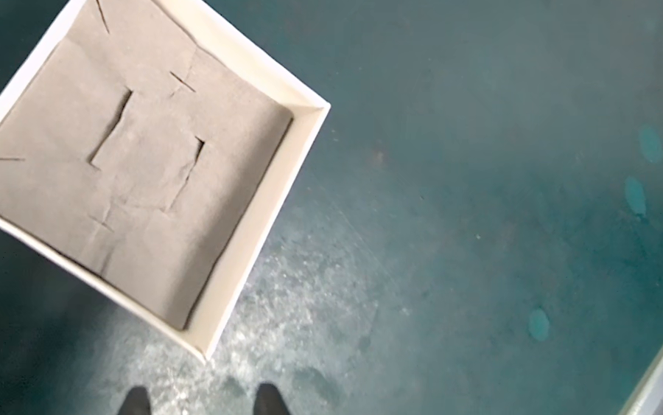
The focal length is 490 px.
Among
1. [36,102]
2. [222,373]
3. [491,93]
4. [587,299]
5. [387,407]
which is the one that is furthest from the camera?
[587,299]

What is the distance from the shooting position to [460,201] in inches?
8.35

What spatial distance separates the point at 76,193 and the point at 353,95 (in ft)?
0.349

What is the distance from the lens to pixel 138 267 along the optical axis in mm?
126

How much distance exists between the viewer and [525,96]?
0.237 m

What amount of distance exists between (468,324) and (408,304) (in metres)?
0.029

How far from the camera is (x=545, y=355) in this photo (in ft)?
0.764

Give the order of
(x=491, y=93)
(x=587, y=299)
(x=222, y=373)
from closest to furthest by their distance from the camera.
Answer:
1. (x=222, y=373)
2. (x=491, y=93)
3. (x=587, y=299)

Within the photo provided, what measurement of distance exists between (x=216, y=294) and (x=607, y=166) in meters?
0.204

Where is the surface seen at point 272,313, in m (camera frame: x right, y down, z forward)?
(-0.020, 0.031, 0.164)

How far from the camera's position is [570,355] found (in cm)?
24.1

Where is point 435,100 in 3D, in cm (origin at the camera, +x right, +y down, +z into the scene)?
(3.8, -4.0, 20.8)

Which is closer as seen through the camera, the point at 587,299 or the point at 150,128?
the point at 150,128

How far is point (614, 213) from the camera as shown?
0.264 meters

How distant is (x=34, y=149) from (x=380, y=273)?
124 mm

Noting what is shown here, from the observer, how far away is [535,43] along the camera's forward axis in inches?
9.56

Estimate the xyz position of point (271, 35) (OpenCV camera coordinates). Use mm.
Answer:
(-21, -56, 167)

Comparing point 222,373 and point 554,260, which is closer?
point 222,373

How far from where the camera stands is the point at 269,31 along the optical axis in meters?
0.167

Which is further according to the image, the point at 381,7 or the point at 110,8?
the point at 381,7

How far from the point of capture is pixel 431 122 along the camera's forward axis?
0.206 m

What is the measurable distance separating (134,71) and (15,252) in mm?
57

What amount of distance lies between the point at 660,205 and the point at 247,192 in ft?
0.729
